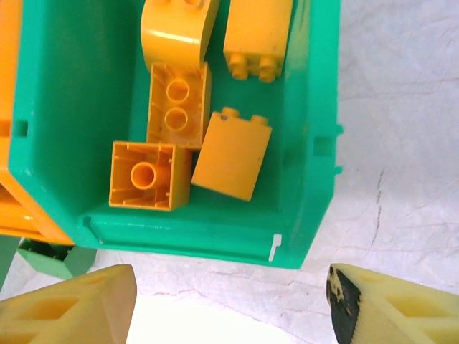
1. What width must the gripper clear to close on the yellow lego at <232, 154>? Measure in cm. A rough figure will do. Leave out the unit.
3
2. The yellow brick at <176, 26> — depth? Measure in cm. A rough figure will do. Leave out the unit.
14
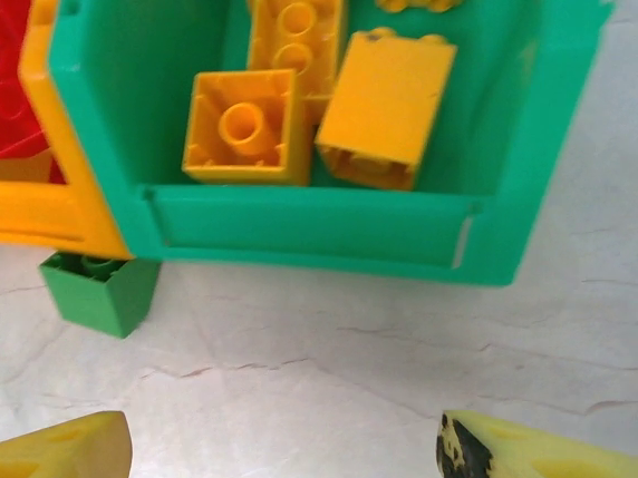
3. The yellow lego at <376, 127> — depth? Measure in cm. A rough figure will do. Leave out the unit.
13
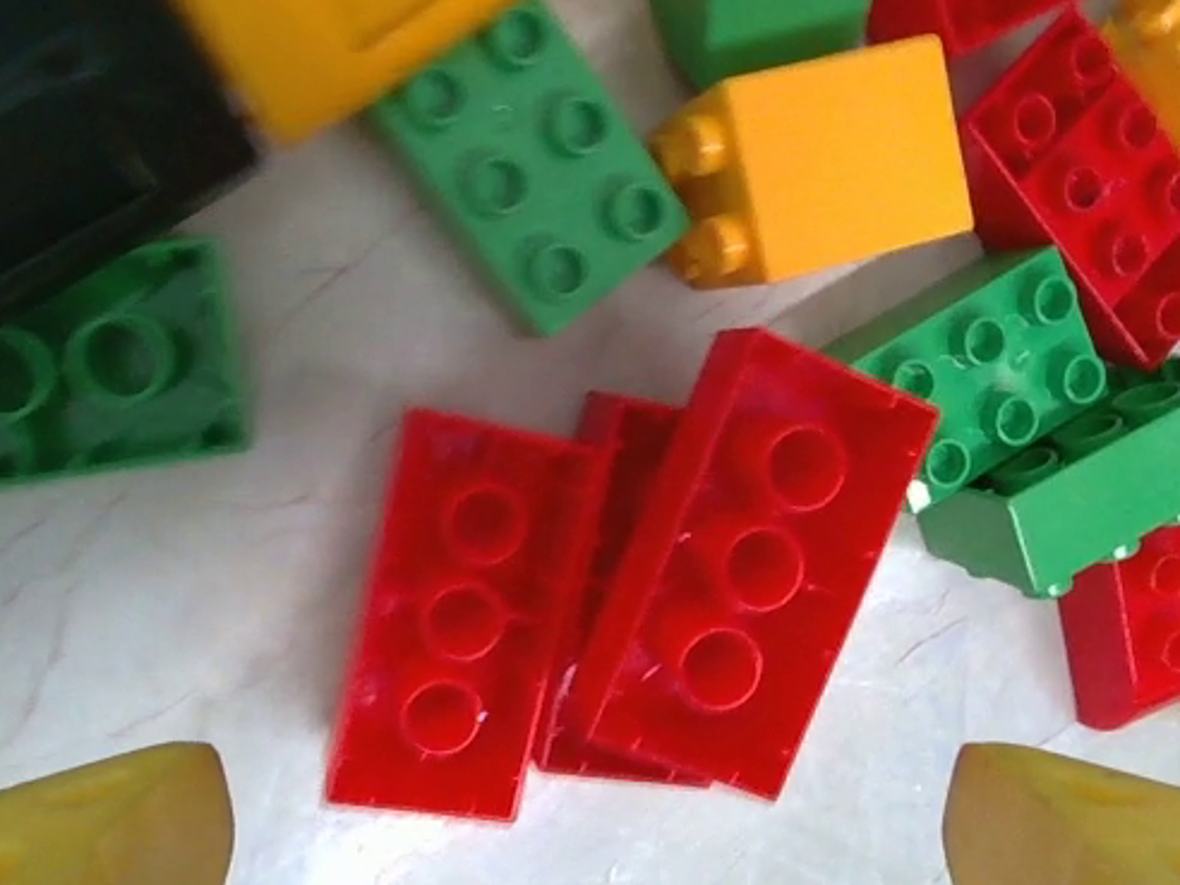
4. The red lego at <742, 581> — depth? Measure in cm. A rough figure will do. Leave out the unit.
14
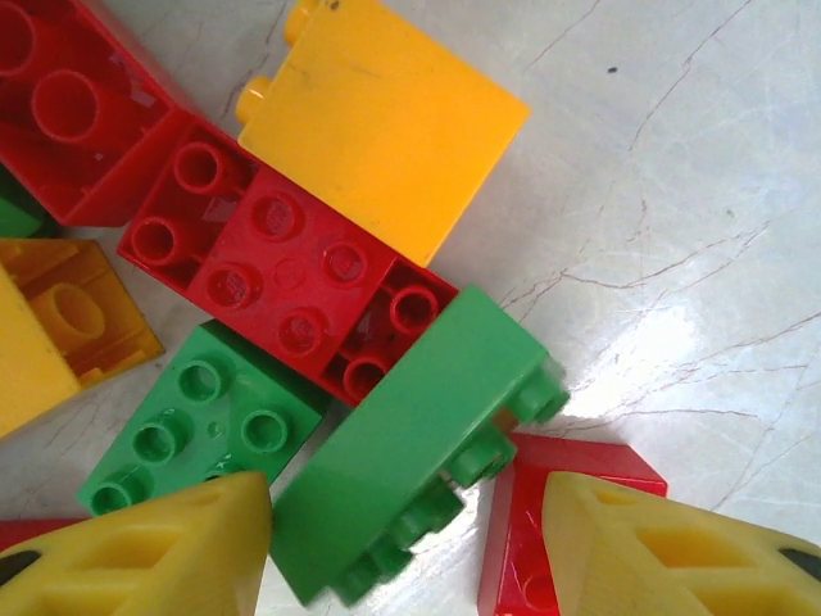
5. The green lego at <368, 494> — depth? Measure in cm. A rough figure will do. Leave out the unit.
9
